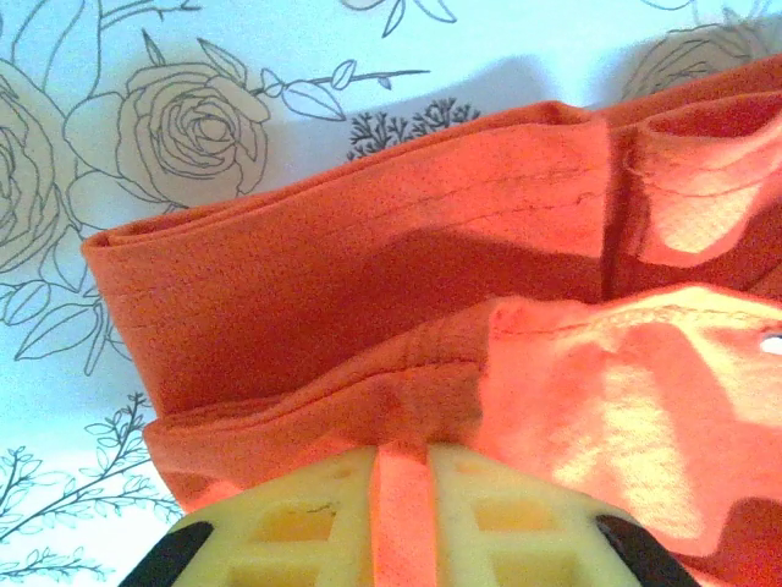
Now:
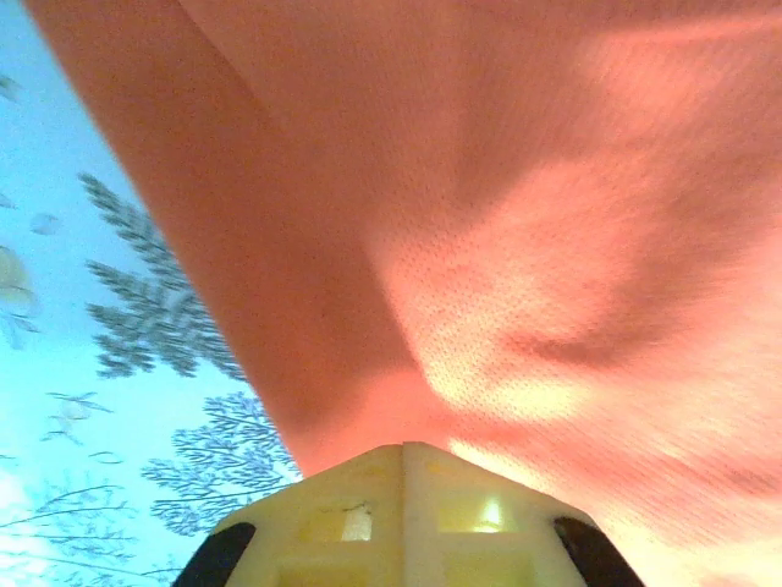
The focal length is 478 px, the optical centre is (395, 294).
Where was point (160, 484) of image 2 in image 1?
out of view
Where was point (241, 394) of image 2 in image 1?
out of view
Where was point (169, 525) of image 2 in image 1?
out of view
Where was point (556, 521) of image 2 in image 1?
on the gripper
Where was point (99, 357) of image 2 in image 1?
out of view
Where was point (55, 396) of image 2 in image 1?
out of view
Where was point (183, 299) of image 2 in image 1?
out of view
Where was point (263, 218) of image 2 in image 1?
out of view
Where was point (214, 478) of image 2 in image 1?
out of view
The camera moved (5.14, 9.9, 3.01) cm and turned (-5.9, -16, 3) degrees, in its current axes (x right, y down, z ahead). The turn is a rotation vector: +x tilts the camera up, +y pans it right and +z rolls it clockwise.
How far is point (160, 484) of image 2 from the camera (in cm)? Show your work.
Match in image 1: out of view, so can't triangulate
Depth by eye ≈ 14.1 cm
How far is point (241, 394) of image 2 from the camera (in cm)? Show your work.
Match in image 1: out of view, so can't triangulate
Depth by eye ≈ 12.7 cm
